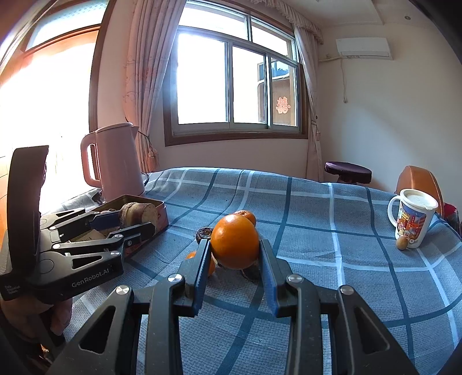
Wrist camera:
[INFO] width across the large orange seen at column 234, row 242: 3.1 cm.
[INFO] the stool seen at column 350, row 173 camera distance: 160.6 cm.
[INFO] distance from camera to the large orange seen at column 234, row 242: 10.8 cm.
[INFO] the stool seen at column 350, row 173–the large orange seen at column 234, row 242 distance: 198.8 cm.
